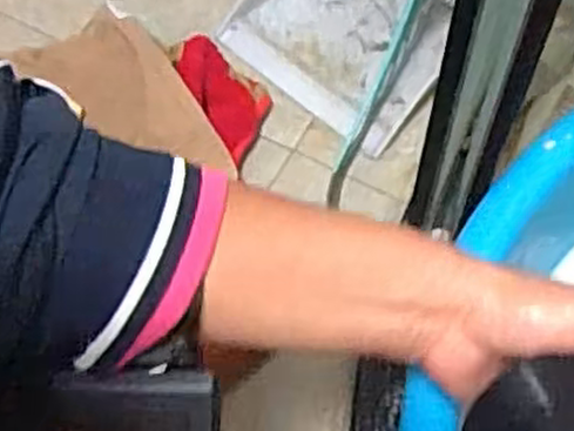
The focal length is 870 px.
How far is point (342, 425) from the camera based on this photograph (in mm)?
831

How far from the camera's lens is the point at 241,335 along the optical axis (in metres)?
0.374

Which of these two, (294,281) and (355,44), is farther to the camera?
(355,44)

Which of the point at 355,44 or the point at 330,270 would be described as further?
the point at 355,44

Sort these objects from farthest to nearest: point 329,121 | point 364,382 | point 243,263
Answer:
point 329,121 → point 364,382 → point 243,263

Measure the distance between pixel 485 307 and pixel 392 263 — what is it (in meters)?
0.045

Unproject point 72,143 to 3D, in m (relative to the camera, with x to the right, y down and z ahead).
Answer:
(-0.088, -0.030, 0.362)

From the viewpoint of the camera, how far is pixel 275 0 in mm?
1069

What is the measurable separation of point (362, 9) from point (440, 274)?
2.427ft

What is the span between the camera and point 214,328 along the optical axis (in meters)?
0.370

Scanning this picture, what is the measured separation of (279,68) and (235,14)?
0.097 metres

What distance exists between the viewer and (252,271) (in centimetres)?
36.7

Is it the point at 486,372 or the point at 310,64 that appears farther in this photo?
the point at 310,64

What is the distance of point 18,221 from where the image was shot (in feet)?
1.081

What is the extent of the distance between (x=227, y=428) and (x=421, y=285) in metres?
0.528

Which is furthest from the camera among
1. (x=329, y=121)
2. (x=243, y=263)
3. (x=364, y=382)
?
(x=329, y=121)

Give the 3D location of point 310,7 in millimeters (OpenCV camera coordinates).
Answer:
(29, -257, 1062)

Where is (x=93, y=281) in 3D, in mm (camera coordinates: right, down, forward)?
(-82, 28, 375)

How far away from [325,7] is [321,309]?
74.5 cm

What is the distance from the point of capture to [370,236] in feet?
1.243

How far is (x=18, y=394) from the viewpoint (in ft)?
1.274

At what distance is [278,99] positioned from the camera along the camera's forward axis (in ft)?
3.302
